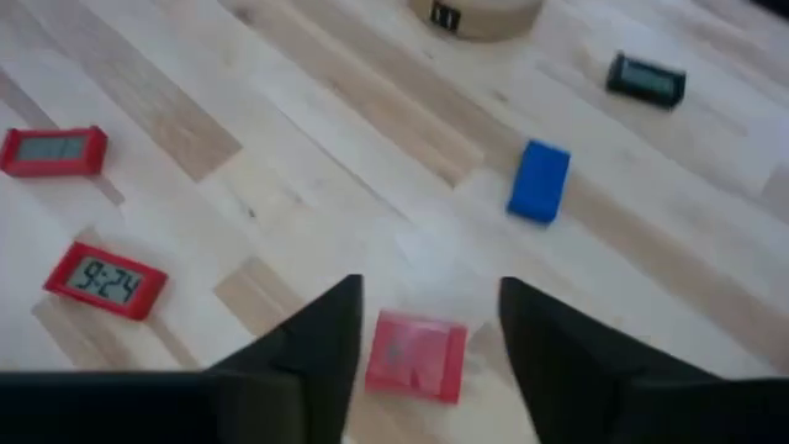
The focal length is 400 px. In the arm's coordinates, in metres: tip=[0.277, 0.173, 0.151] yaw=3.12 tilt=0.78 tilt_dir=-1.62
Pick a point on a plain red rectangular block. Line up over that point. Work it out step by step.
Plain red rectangular block: pixel (414, 355)
Spot straight below the gripper: (407, 353)
Offset right in the picture ~ 0.004 m
Offset up in the picture ~ -0.001 m
Picture right, in the arm's axes = (cos(yaw), sin(yaw)) = (cos(3.12), sin(3.12)) = (-1.000, 0.022)
Picture up, in the arm's axes = (-sin(yaw), cos(yaw)) = (-0.022, -1.000)
Move = offset right * picture right + offset up * picture up = 0.004 * (-1.000, 0.022) + (-0.001) * (-0.022, -1.000) = (-0.004, 0.001) m
Target = tip + move = (0.277, 0.173) + (-0.004, 0.001) = (0.273, 0.174) m
Distance to move = sqrt((-0.004)**2 + 0.001**2) = 0.004 m
Lined up already (within 0.02 m)? 0.004 < 0.02, so yes
